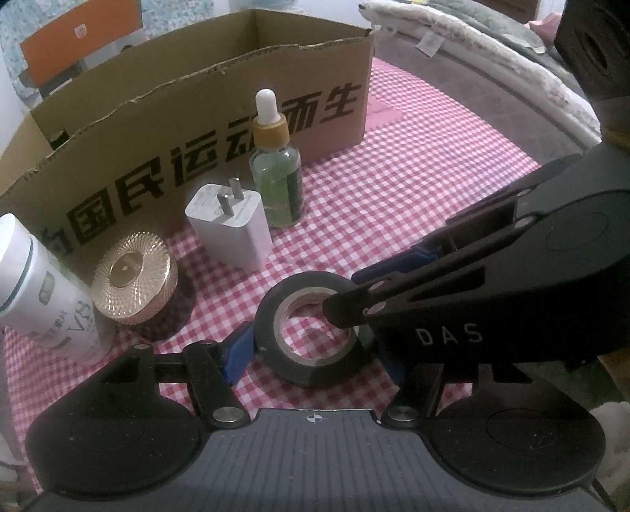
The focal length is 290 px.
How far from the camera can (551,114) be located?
35.1 centimetres

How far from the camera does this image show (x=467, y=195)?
219mm

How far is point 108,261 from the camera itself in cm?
14.1

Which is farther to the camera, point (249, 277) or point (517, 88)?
point (517, 88)

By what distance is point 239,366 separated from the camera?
114mm

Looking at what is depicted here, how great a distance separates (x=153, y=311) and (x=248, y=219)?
2.79 inches

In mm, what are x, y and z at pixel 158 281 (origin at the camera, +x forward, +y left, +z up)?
(138, 82, -10)

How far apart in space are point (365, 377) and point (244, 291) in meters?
0.09

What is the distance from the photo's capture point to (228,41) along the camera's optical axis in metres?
0.27

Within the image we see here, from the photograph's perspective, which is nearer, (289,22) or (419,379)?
(419,379)

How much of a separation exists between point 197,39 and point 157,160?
8.87 inches

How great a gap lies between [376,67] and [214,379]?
43.5 cm

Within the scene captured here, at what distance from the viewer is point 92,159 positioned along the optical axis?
0.391 ft

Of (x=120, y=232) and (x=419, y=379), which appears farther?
(x=120, y=232)

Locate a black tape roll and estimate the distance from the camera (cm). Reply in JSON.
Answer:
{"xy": [311, 366], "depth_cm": 13.7}

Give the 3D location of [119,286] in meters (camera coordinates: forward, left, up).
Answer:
(0.134, 0.106, -0.013)

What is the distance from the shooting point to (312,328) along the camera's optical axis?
16.4 cm

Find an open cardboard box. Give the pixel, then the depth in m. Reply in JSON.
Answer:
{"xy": [197, 118], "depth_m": 0.146}

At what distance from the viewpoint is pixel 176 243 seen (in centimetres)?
19.8
